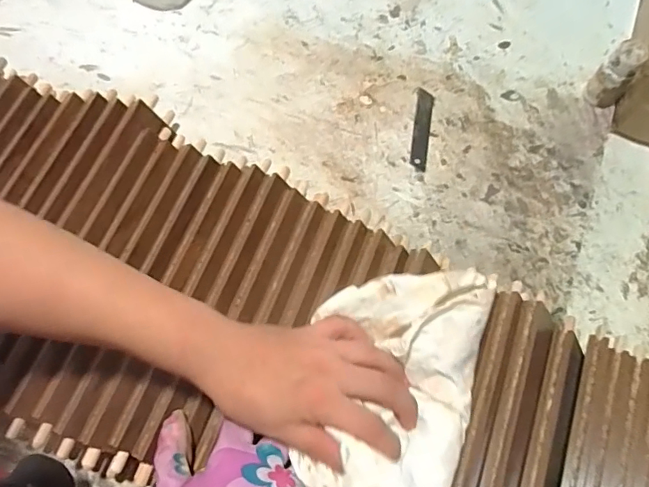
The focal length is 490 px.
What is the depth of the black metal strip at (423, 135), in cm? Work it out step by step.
Opposite edges: (426, 90), (417, 171)
Actual size ≈ 8.4 cm
Size in pixels = √((426 − 417)² + (171 − 90)²) = 81 px
Distance = focal length × actual size ÷ size in pixels = 490 × 8.4 ÷ 81 = 50.8 cm
